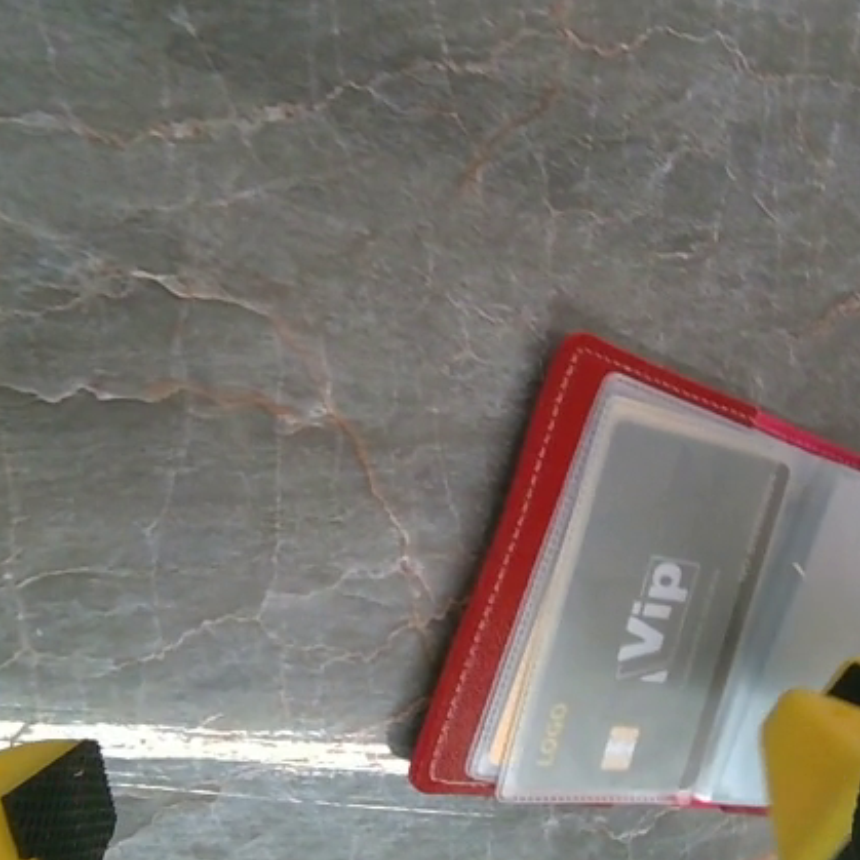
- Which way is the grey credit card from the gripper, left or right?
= right
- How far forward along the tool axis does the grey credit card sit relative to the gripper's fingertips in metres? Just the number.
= 0.086
